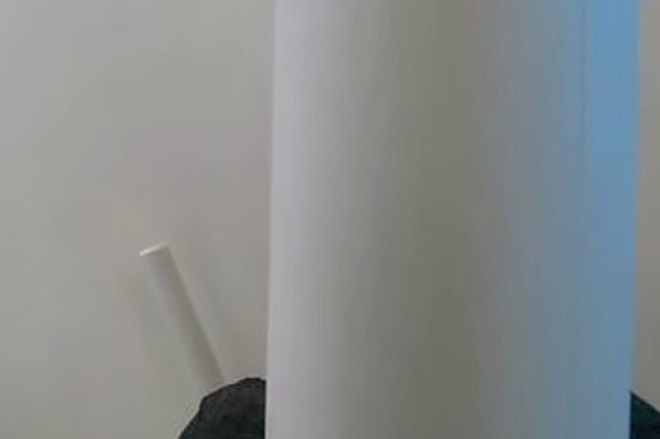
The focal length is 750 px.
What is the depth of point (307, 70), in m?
0.06
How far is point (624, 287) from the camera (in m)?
0.06
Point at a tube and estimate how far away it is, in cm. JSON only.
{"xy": [455, 333], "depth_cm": 5.7}
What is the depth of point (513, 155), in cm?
5.8
